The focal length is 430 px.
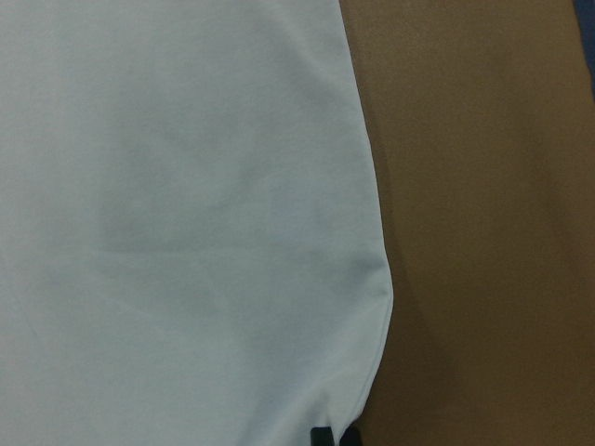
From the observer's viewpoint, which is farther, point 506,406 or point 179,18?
point 179,18

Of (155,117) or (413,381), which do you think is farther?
(155,117)

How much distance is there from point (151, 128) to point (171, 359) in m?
0.111

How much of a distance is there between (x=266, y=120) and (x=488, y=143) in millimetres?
104

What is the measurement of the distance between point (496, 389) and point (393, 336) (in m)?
0.049

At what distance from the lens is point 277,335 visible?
7.72 inches

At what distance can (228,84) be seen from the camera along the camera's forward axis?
0.692 feet

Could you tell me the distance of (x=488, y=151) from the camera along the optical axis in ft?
0.647

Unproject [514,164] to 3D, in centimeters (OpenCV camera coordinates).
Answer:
(9.8, -2.6, 19.5)

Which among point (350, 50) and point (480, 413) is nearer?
point (480, 413)

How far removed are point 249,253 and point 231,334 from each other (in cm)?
3.8

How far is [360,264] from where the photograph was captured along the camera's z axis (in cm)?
19.6

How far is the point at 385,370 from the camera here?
19.1 centimetres

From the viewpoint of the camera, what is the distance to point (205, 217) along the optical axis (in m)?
0.205

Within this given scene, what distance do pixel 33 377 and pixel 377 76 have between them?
0.218 metres

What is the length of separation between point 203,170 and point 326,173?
0.060 metres

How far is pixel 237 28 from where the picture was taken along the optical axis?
213 mm

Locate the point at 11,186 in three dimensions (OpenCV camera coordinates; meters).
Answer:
(-0.142, -0.018, 0.212)

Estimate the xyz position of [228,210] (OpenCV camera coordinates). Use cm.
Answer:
(-3.4, -0.5, 20.5)

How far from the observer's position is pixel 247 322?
7.80 inches

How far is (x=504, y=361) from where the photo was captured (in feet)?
0.615
